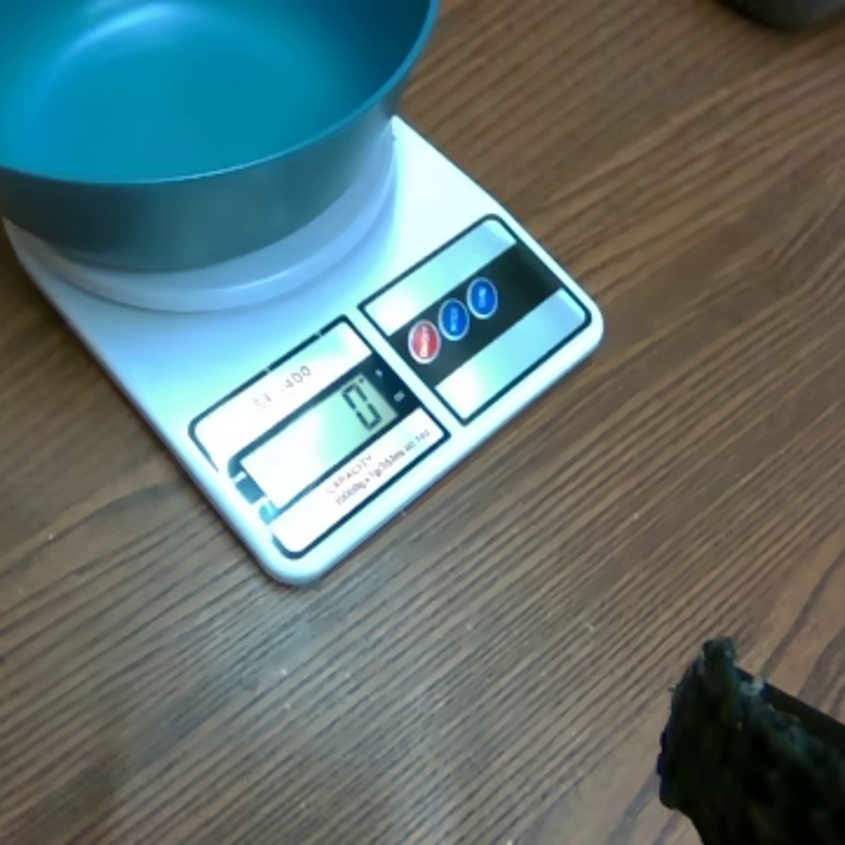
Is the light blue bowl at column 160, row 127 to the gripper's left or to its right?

Left.

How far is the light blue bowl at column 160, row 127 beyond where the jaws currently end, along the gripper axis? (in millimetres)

220 millimetres.

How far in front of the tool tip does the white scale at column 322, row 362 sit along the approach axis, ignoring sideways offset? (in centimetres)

16.7 centimetres.

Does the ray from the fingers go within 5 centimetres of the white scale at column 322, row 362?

Yes.

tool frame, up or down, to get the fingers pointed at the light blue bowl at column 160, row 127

Up.

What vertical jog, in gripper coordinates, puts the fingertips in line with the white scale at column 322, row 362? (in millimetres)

21 millimetres down.

